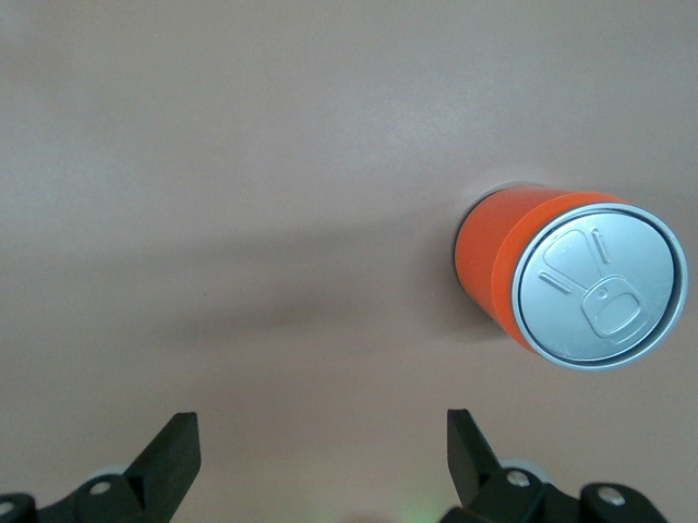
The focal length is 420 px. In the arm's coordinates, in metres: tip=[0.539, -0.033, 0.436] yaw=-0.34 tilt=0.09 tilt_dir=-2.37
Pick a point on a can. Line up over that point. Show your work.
Can: at (580, 272)
Where the gripper would land: (353, 244)
Gap right in the picture: about 0.218 m
Gap up in the picture: about 0.002 m
Picture right, in the arm's axes = (cos(yaw), sin(yaw)) = (cos(-0.34), sin(-0.34)) = (0.943, -0.333)
Picture up, in the arm's axes = (-sin(yaw), cos(yaw)) = (0.333, 0.943)
Move = gap right * picture right + gap up * picture up = 0.218 * (0.943, -0.333) + 0.002 * (0.333, 0.943) = (0.206, -0.071) m
New position = tip + move = (0.539, -0.033) + (0.206, -0.071) = (0.745, -0.104) m
Length of the move = sqrt(0.206^2 + (-0.071)^2) = 0.218 m
Lined up before the move (within 0.02 m)? 0.218 >= 0.02, so no
